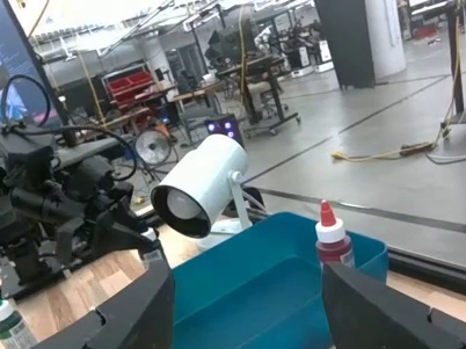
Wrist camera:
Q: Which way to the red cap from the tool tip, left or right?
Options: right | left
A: right
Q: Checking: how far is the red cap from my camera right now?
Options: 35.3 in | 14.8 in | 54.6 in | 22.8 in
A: 14.8 in
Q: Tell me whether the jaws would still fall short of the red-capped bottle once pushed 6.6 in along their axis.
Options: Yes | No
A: Yes
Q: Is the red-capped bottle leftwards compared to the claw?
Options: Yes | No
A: No
